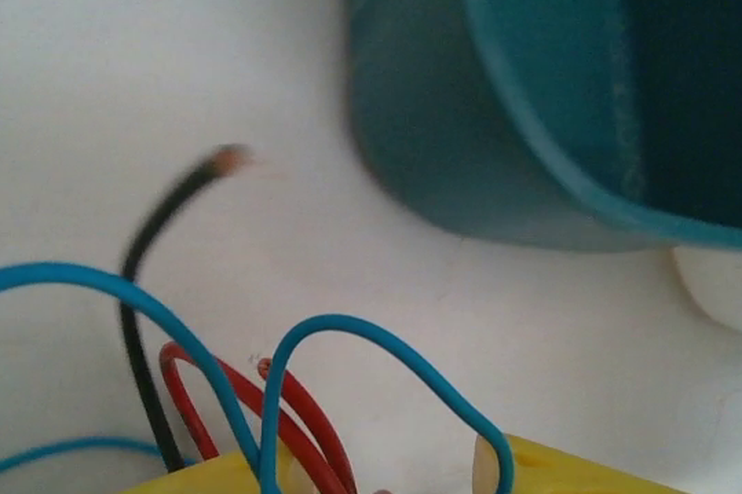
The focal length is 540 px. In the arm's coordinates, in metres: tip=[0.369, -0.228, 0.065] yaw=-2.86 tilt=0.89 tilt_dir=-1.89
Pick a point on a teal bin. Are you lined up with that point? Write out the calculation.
Teal bin: pixel (565, 88)
Where the gripper would land if lowered vertically: (279, 442)
Gap right in the image ≈ 0.111 m
Gap up in the image ≈ 0.127 m
Image right, in the arm's axes = (cos(yaw), sin(yaw)) = (cos(-2.86), sin(-2.86)) = (-0.961, -0.278)
Image up, in the arm's axes = (-sin(yaw), cos(yaw)) = (0.278, -0.961)
Move = gap right × image right + gap up × image up = 0.111 × (-0.961, -0.278) + 0.127 × (0.278, -0.961) = (-0.071, -0.153) m
New position = tip + move = (0.369, -0.228) + (-0.071, -0.153) = (0.298, -0.381) m
Length of the move = √((-0.071)² + (-0.153)²) = 0.169 m
Lined up (within 0.02 m)? 0.169 ≥ 0.02, so no
